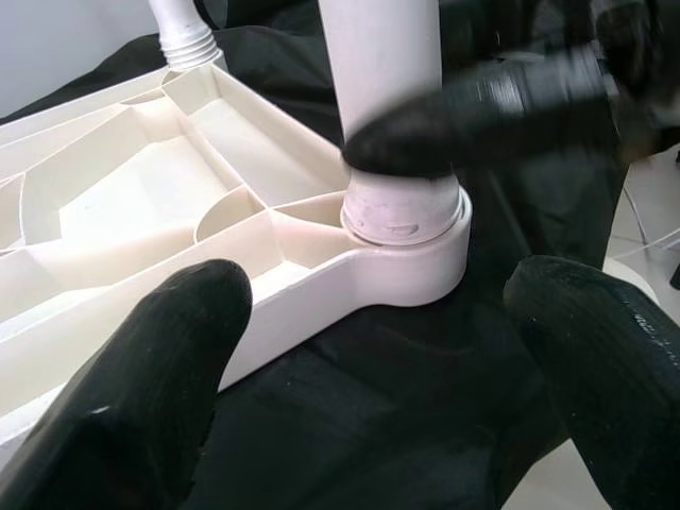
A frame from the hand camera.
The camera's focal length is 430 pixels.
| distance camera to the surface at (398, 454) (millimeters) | 114 |
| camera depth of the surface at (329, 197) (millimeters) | 144 |
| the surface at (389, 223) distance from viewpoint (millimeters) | 121 |
